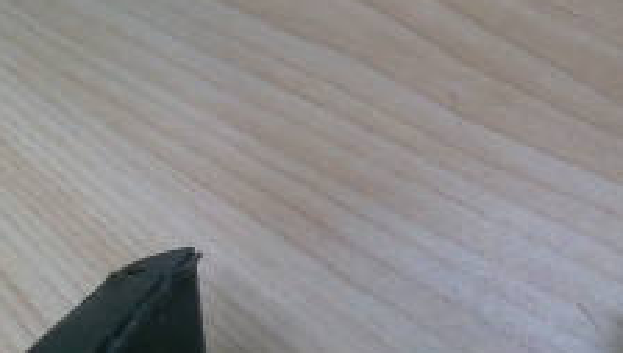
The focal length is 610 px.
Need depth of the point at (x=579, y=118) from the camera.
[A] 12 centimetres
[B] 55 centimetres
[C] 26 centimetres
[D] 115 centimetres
[A] 12 centimetres
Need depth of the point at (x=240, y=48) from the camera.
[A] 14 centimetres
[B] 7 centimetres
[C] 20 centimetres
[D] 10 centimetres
[A] 14 centimetres
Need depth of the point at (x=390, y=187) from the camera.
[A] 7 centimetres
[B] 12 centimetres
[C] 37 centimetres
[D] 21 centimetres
[B] 12 centimetres
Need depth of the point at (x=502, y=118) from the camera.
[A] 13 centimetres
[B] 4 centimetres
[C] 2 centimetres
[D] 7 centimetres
[A] 13 centimetres
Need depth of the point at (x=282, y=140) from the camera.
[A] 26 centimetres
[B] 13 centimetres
[B] 13 centimetres
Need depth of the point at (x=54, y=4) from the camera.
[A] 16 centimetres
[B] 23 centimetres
[A] 16 centimetres
